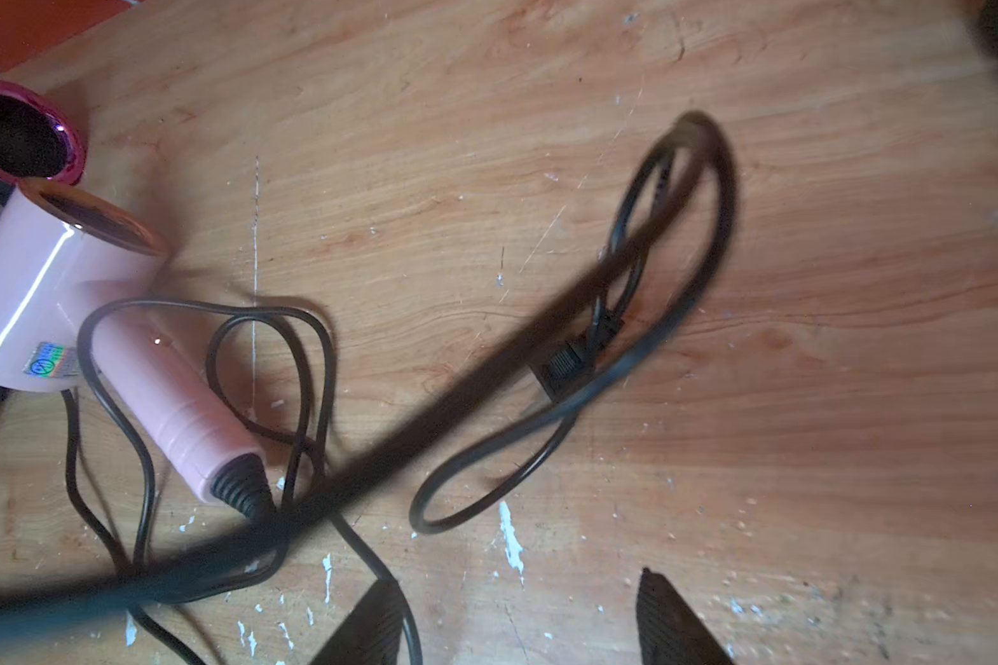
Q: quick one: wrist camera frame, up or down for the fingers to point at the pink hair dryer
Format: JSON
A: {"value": "up"}
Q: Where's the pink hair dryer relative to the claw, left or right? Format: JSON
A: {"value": "left"}
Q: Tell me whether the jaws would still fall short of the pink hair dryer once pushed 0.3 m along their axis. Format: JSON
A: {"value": false}
